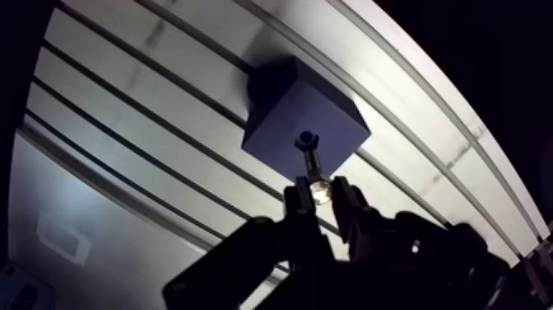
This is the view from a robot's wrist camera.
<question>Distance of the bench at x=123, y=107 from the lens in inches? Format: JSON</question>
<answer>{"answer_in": 12.4}</answer>
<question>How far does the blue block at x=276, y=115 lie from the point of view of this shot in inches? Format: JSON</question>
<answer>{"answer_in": 9.3}</answer>
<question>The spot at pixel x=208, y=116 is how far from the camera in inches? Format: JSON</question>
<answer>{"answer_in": 12.4}</answer>
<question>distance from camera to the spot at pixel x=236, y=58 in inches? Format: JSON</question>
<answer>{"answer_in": 11.3}</answer>
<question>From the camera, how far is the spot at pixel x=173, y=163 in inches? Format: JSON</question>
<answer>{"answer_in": 13.7}</answer>
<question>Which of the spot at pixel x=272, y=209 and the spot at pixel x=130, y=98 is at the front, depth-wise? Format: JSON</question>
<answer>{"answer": "spot at pixel x=130, y=98"}</answer>
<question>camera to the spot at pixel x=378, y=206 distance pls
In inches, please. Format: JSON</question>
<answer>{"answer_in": 14.3}</answer>
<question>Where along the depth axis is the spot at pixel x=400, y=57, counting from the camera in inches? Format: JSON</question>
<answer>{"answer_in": 11.0}</answer>
